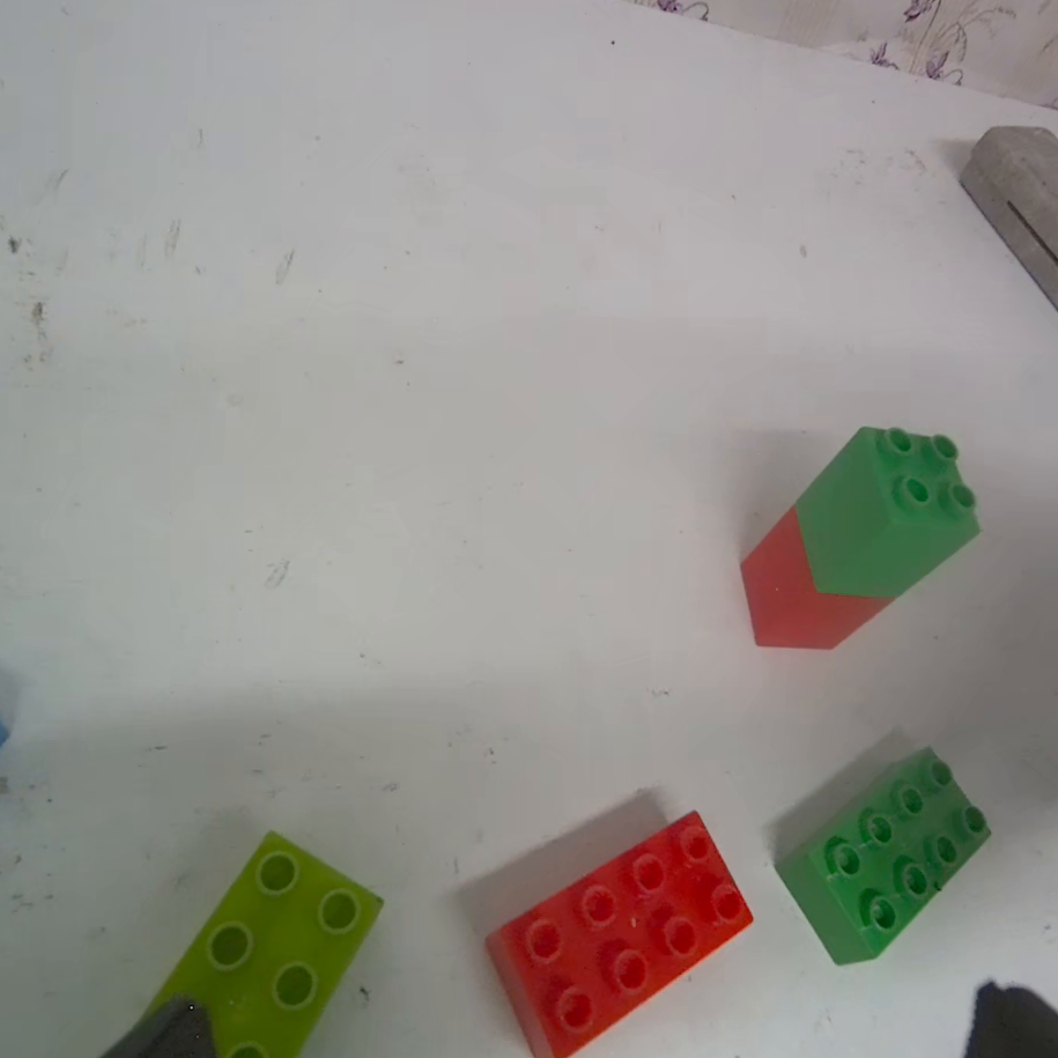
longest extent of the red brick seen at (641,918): 6.4 cm.
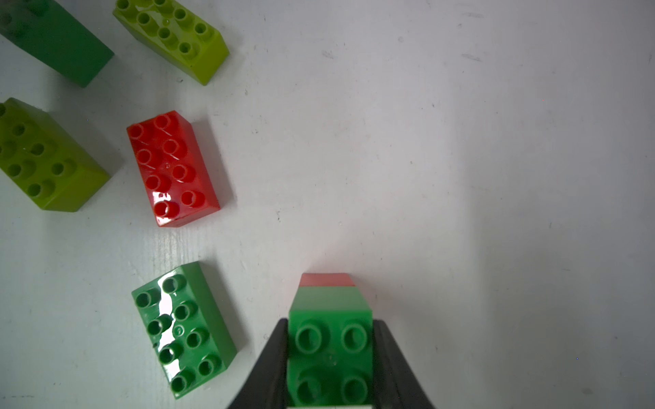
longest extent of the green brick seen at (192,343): 6.1 cm.
